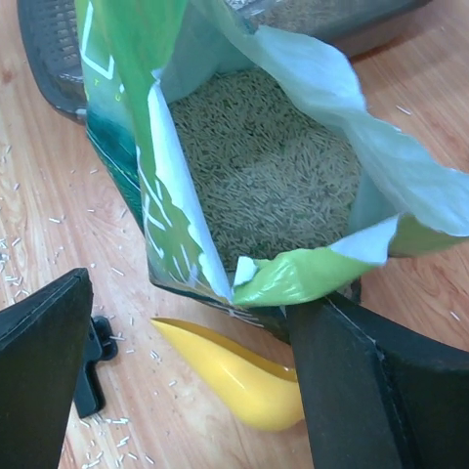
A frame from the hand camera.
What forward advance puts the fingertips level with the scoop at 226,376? 1.5 cm
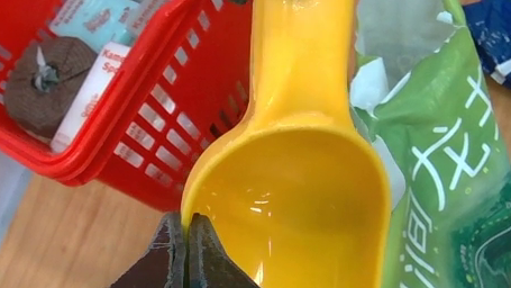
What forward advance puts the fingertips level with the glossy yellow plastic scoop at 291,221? 0.6 cm
